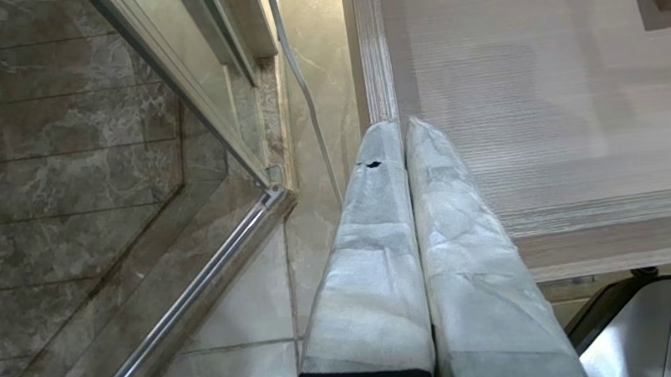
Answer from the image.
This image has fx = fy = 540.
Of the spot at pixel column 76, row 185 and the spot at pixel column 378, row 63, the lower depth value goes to the spot at pixel column 378, row 63.
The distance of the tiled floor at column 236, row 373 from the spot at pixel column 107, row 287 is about 16 cm.
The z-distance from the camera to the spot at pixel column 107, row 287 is 56 cm.
